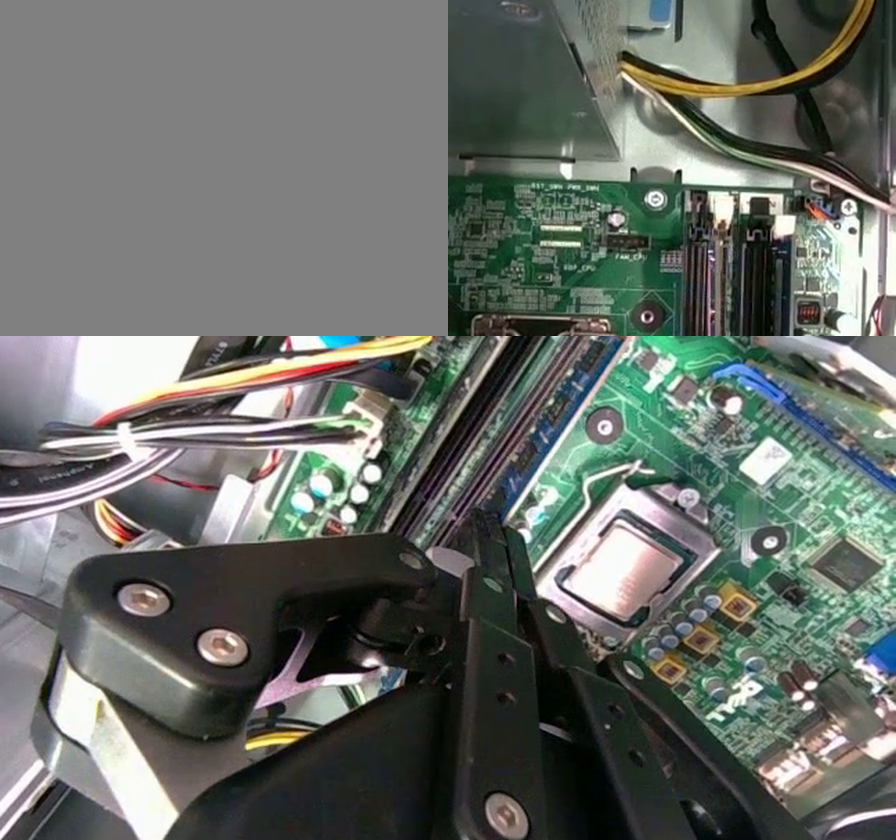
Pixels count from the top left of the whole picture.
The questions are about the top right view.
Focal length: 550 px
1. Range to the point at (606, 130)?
15.7 cm
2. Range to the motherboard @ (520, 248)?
20.0 cm
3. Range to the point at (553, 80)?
11.2 cm
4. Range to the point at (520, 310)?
19.6 cm
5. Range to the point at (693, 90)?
18.5 cm
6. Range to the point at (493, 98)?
12.8 cm
